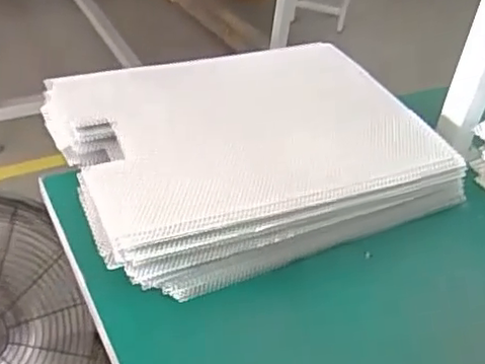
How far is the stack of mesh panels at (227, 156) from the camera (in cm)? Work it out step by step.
Edges: (103, 263), (447, 142)
True size ~ 37.3 cm
Size in the image = sqrt((447 - 103)**2 + (263 - 142)**2) = 365 px
Focal length ~ 650 px
Distance from the camera = focal length * true size / size in the image = 650 * 37.3 / 365 = 66.4 cm
